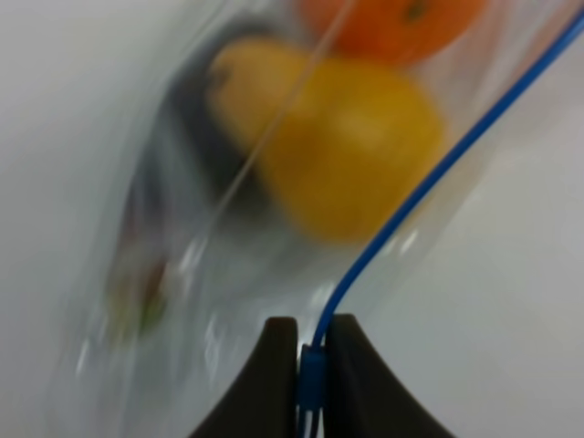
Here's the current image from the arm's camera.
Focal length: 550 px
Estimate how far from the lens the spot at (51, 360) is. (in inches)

10.8 in.

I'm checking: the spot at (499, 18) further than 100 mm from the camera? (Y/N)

Y.

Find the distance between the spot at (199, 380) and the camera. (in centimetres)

24.5 cm.

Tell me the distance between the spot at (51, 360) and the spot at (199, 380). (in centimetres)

8.2 cm.

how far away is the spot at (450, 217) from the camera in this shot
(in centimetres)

21.7 cm.

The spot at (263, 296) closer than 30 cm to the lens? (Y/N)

Y.

